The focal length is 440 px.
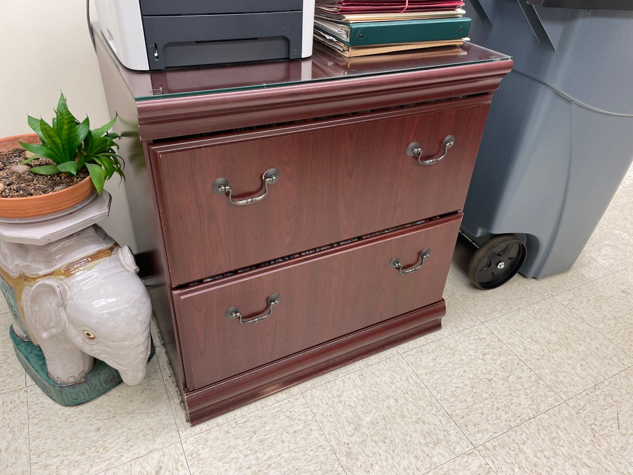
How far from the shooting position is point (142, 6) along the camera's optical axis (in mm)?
649

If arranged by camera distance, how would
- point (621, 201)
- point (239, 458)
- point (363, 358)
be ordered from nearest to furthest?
point (239, 458) < point (363, 358) < point (621, 201)

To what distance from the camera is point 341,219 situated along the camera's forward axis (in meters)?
0.91

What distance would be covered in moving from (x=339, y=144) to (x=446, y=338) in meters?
0.75

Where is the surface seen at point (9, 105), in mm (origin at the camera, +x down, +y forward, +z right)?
(-309, 1043, -721)

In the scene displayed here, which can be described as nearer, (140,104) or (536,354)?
(140,104)

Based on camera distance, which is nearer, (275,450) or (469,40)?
(275,450)

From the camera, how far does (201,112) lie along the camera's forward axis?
0.65m

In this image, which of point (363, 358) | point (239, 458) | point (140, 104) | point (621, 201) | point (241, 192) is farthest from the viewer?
point (621, 201)

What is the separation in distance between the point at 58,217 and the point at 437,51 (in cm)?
80

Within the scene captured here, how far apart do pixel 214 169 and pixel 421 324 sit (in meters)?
0.80

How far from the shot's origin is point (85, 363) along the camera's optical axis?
1022 mm

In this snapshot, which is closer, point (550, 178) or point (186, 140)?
point (186, 140)

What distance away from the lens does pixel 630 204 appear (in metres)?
1.95

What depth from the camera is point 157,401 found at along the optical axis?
1074 millimetres

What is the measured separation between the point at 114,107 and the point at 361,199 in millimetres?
562

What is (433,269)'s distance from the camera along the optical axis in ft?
3.83

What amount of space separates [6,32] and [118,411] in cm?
89

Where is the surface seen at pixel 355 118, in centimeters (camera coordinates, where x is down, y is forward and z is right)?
(-21, 79, 7)

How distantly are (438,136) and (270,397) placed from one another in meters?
0.73

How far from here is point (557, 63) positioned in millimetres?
1032

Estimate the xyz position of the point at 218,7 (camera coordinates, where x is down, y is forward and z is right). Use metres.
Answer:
(-0.35, 0.68, -0.15)

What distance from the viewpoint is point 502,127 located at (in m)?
1.19
